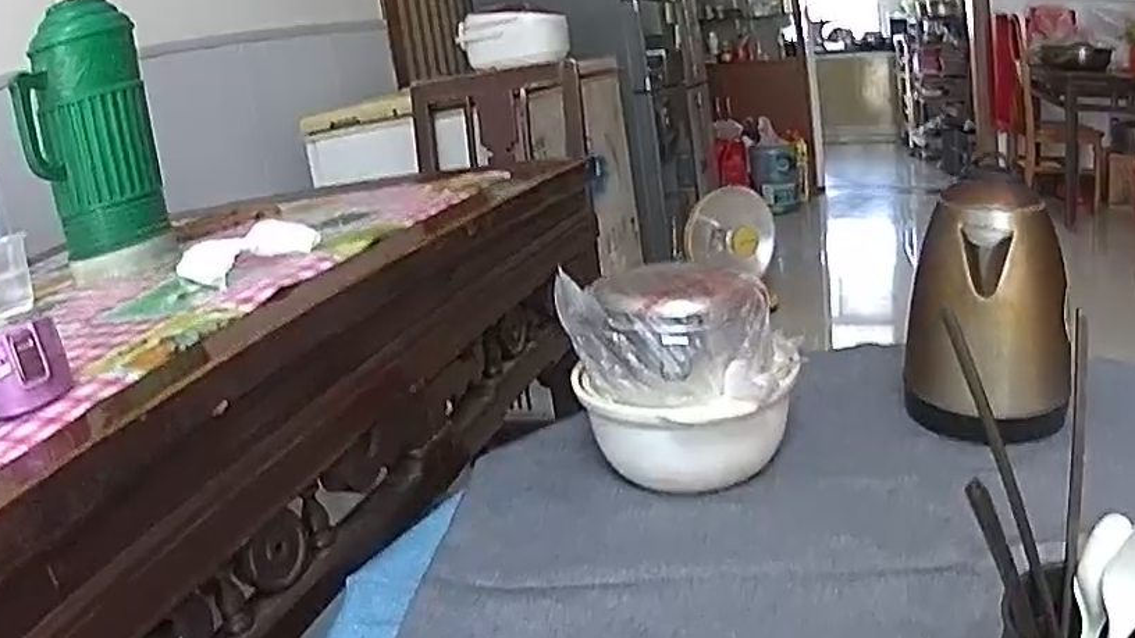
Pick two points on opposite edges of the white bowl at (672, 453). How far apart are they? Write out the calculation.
Physical size ≈ 15.2 cm
Edge pixels: (591, 428), (785, 428)
Size in pixels = 785 - 591 = 194 px
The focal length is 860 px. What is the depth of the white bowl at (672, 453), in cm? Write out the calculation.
Depth = focal length × physical size / size in pixels = 860 × 15.2 / 194 = 67.4 cm
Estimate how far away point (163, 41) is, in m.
1.59
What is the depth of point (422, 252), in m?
0.70
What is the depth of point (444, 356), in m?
0.76
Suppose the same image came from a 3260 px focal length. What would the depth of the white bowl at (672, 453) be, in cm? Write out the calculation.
Depth = focal length × physical size / size in pixels = 3260 × 15.2 / 194 = 255.4 cm
